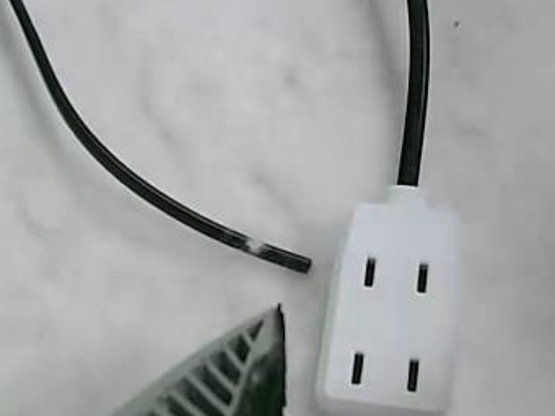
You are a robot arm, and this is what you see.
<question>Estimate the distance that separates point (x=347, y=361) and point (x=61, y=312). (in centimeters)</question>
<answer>8.2 centimeters</answer>
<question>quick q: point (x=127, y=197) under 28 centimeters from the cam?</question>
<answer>Yes</answer>
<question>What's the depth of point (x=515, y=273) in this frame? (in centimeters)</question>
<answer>17.9 centimeters</answer>
